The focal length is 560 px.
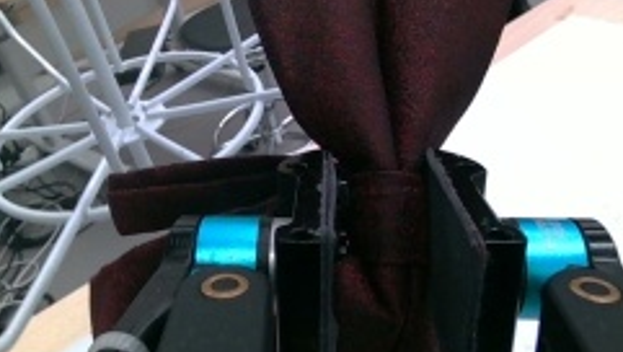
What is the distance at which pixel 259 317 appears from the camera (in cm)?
6.5

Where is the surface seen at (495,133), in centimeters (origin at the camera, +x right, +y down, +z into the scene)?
(16.8, -3.9, 50.7)

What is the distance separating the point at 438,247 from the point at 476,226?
0.043 feet

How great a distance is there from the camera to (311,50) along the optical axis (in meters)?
0.103

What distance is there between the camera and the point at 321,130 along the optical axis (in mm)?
108

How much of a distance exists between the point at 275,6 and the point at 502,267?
61 mm

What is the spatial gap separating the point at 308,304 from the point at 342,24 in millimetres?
51

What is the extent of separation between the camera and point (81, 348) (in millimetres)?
386

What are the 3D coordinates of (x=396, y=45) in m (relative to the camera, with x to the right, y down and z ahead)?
(0.016, -0.024, 0.103)

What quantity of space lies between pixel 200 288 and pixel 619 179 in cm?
44.0

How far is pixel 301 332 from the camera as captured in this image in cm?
7.9

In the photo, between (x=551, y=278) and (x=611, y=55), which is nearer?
(x=551, y=278)

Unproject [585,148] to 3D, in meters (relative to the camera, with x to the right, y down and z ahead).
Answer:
(0.232, -0.023, 0.467)

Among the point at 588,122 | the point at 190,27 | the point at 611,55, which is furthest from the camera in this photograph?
the point at 190,27

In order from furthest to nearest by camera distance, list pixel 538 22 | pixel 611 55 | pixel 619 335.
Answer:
pixel 538 22 → pixel 611 55 → pixel 619 335

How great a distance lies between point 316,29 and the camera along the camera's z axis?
0.102 meters

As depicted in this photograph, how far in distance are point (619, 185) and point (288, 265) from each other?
42.3cm

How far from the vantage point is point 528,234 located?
0.082 metres

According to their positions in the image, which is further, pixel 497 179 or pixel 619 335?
pixel 497 179

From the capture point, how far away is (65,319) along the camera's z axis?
415 mm

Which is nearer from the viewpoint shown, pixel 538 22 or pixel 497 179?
pixel 497 179

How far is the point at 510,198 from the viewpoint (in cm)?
43.5
